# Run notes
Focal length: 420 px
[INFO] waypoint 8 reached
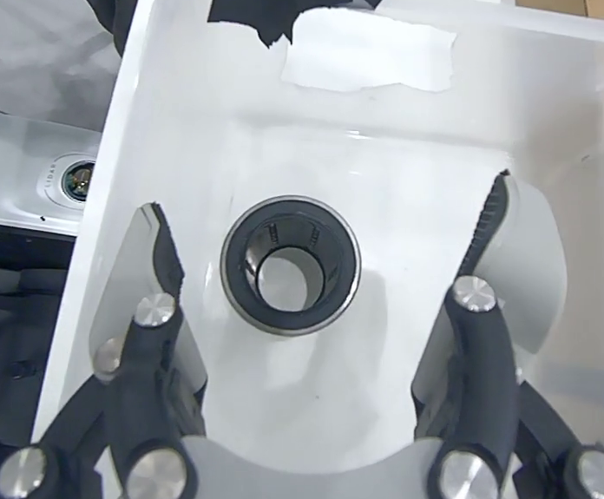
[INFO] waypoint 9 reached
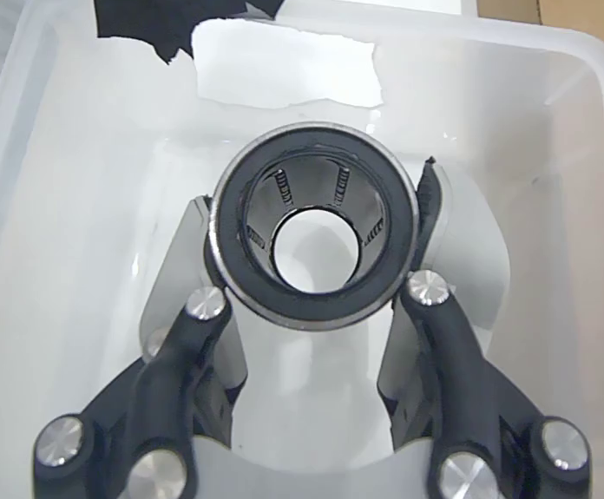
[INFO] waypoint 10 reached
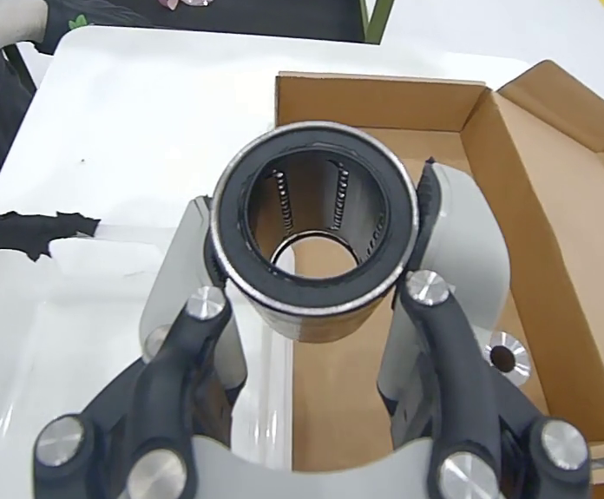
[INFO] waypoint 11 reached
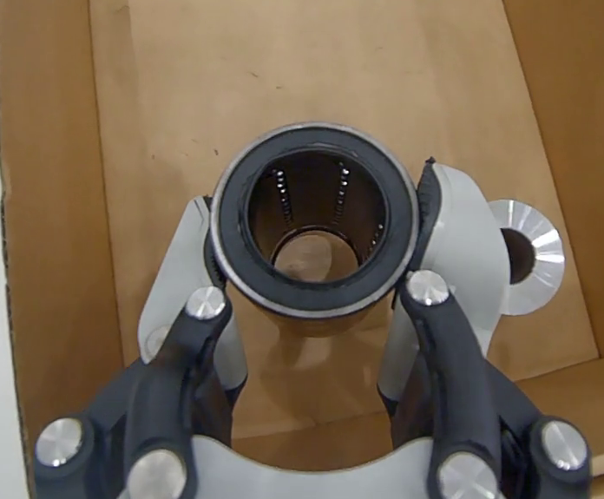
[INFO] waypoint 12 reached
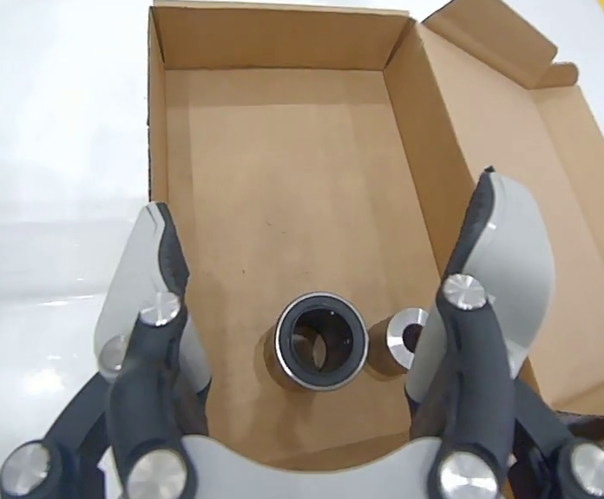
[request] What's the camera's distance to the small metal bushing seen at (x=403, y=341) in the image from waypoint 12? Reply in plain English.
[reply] The depth is 266 mm.
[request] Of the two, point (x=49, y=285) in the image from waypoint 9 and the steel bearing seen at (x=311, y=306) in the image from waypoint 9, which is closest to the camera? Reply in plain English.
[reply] The steel bearing seen at (x=311, y=306) in the image from waypoint 9 is closer.
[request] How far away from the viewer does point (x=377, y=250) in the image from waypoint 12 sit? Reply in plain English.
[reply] Roughly 328 mm.
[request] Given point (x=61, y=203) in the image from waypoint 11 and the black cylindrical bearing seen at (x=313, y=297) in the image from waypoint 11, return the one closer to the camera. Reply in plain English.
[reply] The black cylindrical bearing seen at (x=313, y=297) in the image from waypoint 11, I think.
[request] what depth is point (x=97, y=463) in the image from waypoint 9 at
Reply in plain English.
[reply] Maybe 75 mm.
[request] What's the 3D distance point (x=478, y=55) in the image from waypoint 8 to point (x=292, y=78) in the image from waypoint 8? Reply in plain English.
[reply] Straight line: 88 mm.
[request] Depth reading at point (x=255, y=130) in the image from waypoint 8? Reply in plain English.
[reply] Depth: 237 mm.
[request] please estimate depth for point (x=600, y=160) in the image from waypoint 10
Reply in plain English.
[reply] Around 464 mm.
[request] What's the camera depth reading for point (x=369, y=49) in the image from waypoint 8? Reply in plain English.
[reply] Around 177 mm.
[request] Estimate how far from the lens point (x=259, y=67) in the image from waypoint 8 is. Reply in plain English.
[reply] That's 192 mm.
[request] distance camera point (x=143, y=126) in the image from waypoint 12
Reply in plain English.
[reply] Looks like 335 mm.
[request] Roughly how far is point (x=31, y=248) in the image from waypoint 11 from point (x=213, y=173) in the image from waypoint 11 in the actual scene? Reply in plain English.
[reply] Somewhere around 77 mm.
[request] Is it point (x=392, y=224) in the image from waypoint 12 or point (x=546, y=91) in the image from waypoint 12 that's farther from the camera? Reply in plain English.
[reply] That would be point (x=546, y=91) in the image from waypoint 12.
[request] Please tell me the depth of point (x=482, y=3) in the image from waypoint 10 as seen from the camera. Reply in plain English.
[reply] Its depth is about 1647 mm.
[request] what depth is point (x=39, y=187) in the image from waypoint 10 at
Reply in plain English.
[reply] 379 mm from the camera.
